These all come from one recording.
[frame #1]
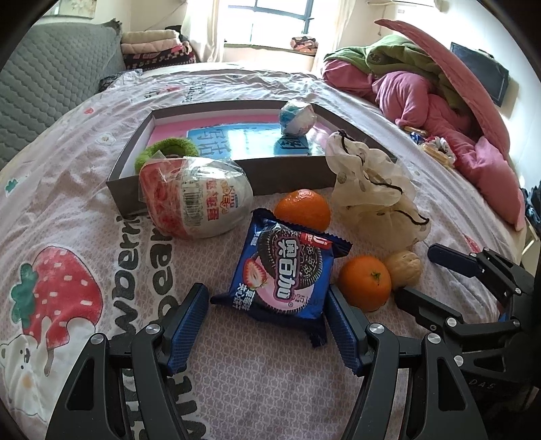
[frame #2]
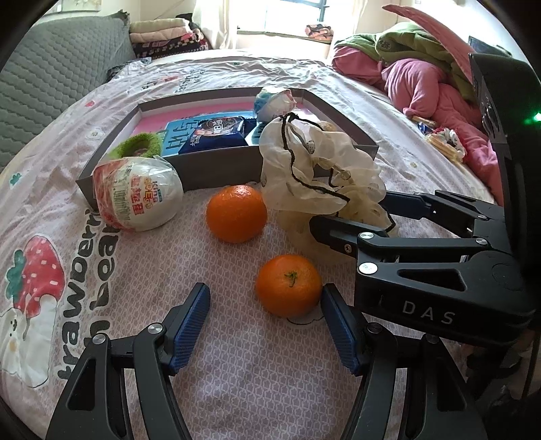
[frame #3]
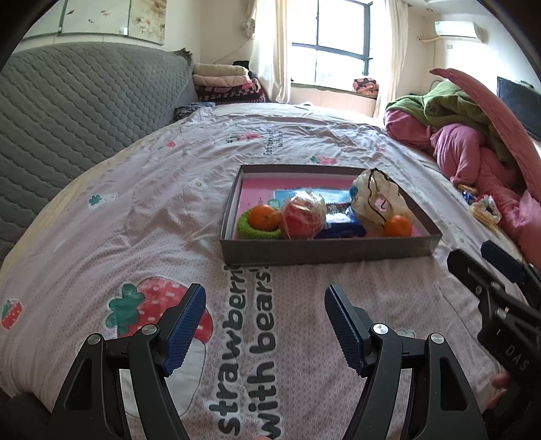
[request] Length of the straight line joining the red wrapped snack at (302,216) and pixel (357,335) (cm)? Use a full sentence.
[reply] The straight-line distance between the red wrapped snack at (302,216) and pixel (357,335) is 14.8 cm.
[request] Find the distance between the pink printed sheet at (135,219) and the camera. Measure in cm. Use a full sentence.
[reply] The camera is separated from the pink printed sheet at (135,219) by 28.6 cm.
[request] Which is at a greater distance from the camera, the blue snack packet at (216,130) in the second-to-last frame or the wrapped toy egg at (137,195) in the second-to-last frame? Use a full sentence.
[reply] Ranking the blue snack packet at (216,130) in the second-to-last frame and the wrapped toy egg at (137,195) in the second-to-last frame by depth, the farther comes out as the blue snack packet.
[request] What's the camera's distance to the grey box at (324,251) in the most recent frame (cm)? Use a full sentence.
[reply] The distance from the camera to the grey box at (324,251) in the most recent frame comes out to 22.4 cm.
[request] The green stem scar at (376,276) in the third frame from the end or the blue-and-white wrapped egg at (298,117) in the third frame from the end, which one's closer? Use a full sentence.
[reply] When the blue-and-white wrapped egg at (298,117) in the third frame from the end and the green stem scar at (376,276) in the third frame from the end are compared by distance to the camera, the closer is the green stem scar.
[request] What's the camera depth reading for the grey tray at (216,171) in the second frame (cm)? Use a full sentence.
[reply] Along the camera's viewing axis, the grey tray at (216,171) in the second frame is 16.5 cm out.
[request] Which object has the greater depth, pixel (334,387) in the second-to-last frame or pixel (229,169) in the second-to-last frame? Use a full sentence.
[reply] Given pixel (334,387) in the second-to-last frame and pixel (229,169) in the second-to-last frame, the farther one from the lens is pixel (229,169) in the second-to-last frame.
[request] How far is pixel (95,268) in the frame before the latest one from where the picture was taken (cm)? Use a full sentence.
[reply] The photo places pixel (95,268) in the frame before the latest one at a depth of 11.4 cm.
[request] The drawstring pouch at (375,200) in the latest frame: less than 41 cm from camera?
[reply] yep
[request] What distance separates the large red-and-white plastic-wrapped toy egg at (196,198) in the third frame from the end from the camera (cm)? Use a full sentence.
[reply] The large red-and-white plastic-wrapped toy egg at (196,198) in the third frame from the end lies at roughly 11.2 cm from the camera.
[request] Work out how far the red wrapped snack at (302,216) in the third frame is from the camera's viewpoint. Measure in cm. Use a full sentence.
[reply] Relative to the camera, the red wrapped snack at (302,216) in the third frame sits at a depth of 20.7 cm.
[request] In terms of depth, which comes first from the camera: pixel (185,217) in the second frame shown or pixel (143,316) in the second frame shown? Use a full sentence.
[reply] Looking at pixel (185,217) in the second frame shown and pixel (143,316) in the second frame shown, the camera sits closer to pixel (143,316) in the second frame shown.
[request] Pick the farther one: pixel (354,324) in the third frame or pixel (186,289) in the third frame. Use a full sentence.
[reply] Of the pair pixel (354,324) in the third frame and pixel (186,289) in the third frame, the one farther out is pixel (186,289) in the third frame.
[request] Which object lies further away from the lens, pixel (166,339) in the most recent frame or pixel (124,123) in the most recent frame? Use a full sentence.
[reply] Between pixel (166,339) in the most recent frame and pixel (124,123) in the most recent frame, the greater distance from the camera belongs to pixel (124,123) in the most recent frame.
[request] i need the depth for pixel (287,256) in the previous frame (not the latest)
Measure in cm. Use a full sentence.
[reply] Pixel (287,256) in the previous frame (not the latest) appears at a camera distance of 12.0 cm.
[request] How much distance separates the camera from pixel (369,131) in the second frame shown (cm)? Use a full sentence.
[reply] Pixel (369,131) in the second frame shown is at a depth of 28.6 cm.
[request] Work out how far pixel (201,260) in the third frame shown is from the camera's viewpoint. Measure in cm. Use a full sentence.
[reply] Pixel (201,260) in the third frame shown appears at a camera distance of 23.4 cm.
